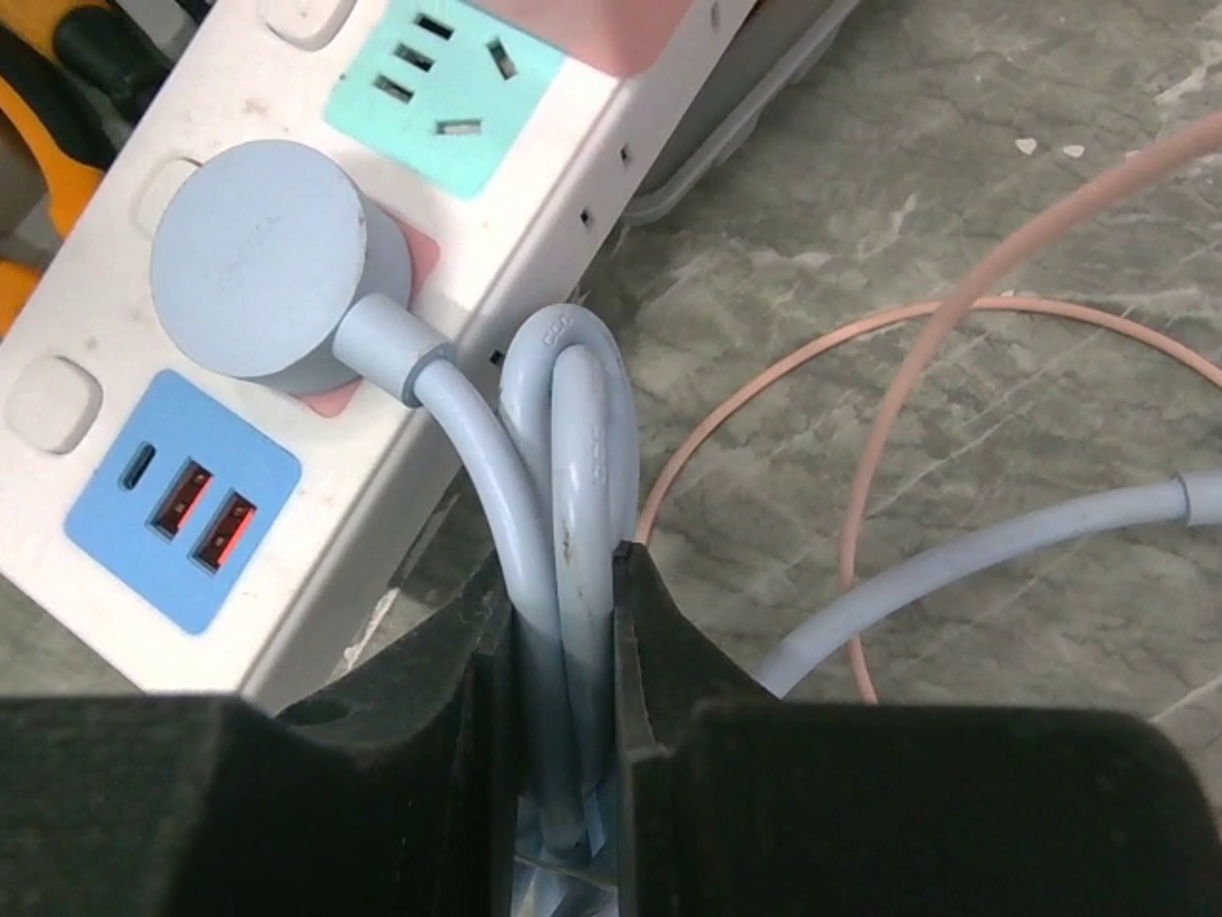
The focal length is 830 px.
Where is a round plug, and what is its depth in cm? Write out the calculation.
Position in the image: (279, 247)
Edge pixels: (209, 369), (343, 171)
Size in the image = sqrt((343 - 209)**2 + (369 - 171)**2) = 239 px
Physical size ~ 3.5 cm
Distance = focal length * physical size / size in the image = 830 * 3.5 / 239 = 12.2 cm
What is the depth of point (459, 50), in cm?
14.0
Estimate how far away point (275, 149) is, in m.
0.12
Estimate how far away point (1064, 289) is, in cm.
19.1
